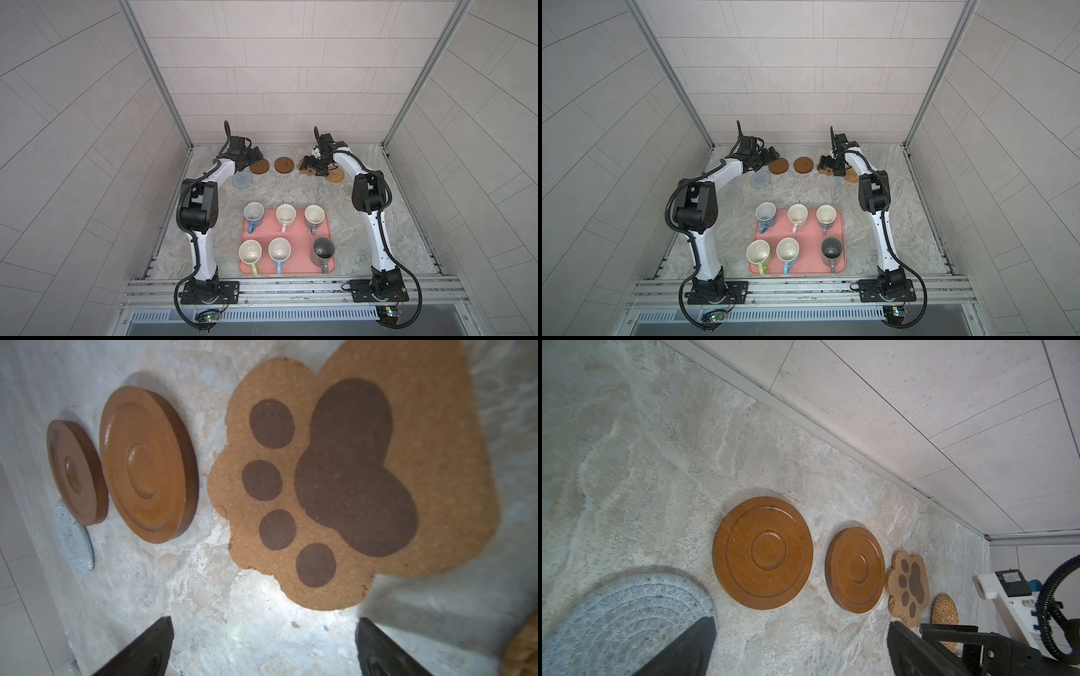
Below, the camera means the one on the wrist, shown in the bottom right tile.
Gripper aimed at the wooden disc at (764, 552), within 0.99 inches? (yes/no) no
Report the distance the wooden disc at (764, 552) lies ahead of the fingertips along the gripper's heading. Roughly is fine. 4 inches ahead.
